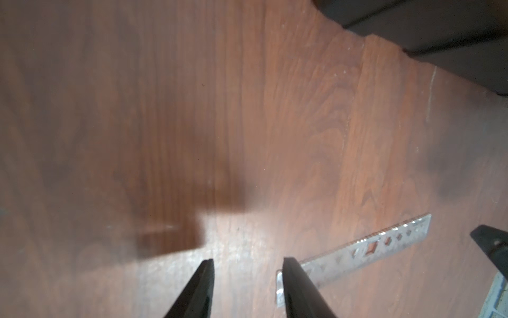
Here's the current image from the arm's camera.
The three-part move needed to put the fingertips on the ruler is 0.068 m right, 0.065 m down and 0.041 m forward.
